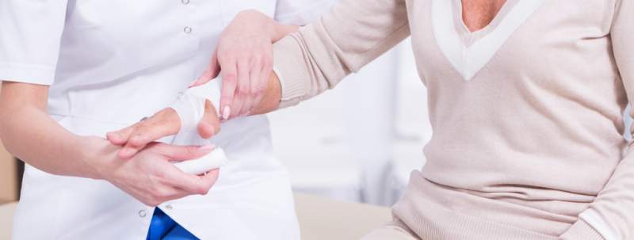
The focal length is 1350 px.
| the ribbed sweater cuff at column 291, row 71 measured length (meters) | 0.096 |
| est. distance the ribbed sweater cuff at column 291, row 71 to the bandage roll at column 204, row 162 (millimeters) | 296 |
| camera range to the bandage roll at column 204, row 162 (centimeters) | 162.9 |
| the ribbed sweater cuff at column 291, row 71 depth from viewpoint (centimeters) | 188.1 |
